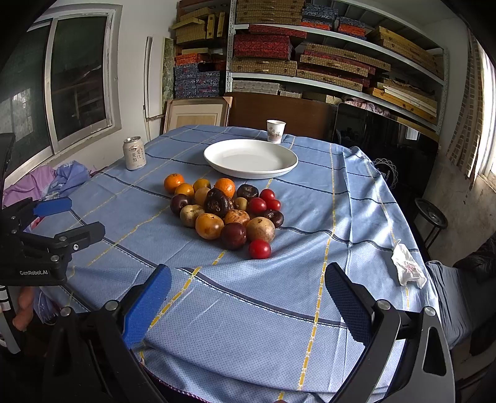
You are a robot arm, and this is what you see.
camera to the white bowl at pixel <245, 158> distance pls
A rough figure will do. Around 55 cm.
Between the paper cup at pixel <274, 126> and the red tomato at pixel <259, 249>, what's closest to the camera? The red tomato is the nearer one.
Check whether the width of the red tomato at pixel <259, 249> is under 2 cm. No
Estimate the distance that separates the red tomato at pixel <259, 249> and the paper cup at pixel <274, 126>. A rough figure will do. Just about 56 cm.
